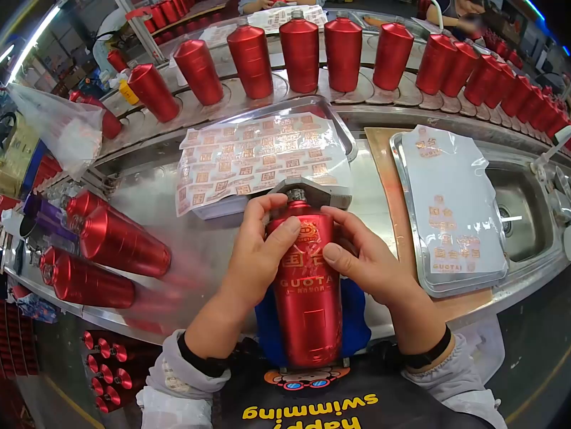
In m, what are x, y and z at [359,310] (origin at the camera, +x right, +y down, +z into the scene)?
(0.105, 0.134, 0.277)

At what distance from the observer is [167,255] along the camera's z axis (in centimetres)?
36.8

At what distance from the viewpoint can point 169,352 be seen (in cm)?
20.7

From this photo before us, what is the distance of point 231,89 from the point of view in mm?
526

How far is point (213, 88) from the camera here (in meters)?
0.47

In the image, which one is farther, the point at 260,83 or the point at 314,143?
the point at 260,83

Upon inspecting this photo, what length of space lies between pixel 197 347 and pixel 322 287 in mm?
161

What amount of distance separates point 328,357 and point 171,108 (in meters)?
0.65

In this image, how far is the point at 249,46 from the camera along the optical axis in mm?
354

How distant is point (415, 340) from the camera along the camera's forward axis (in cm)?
20.2

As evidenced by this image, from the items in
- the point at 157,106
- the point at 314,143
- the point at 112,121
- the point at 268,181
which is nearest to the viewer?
the point at 268,181

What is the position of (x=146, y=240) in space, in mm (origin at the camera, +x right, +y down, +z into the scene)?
(-235, 41, 316)

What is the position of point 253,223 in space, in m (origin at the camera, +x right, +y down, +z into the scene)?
(-0.035, 0.009, 0.237)

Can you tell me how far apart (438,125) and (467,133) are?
0.12 metres

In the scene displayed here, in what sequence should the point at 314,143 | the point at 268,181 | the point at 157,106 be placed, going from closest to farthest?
the point at 268,181, the point at 314,143, the point at 157,106

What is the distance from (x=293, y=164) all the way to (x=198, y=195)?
16.8 cm

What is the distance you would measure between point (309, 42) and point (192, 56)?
25.8 cm

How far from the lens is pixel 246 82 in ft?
1.48

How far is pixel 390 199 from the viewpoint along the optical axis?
0.38 metres

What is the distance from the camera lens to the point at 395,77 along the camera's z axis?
43.6 cm

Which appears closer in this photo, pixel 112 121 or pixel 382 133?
pixel 382 133

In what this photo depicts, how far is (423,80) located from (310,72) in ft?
1.07

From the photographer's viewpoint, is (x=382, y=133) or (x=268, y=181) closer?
(x=268, y=181)
